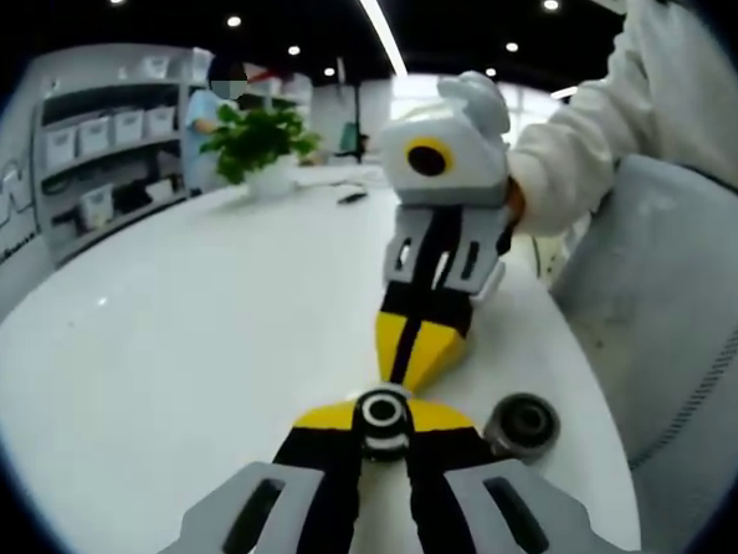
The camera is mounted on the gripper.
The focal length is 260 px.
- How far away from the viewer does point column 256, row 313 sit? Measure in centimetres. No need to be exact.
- roughly 22 centimetres
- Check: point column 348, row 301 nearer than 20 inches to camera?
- yes
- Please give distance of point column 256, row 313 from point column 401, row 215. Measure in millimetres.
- roughly 153 millimetres
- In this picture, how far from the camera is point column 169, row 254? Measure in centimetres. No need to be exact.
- roughly 38 centimetres
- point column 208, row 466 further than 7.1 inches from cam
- no
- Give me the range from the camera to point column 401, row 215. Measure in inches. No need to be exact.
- roughly 7 inches
